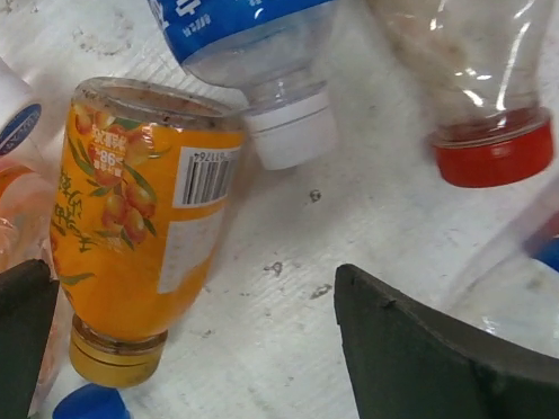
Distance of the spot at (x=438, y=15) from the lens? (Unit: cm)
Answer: 17.0 cm
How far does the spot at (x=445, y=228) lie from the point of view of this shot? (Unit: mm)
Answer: 228 mm
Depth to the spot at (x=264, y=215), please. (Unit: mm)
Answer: 218 mm
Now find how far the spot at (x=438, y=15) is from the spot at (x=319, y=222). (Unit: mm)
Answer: 94 mm
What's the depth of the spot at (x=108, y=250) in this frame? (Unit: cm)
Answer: 16.3 cm
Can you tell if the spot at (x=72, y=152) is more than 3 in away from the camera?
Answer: Yes
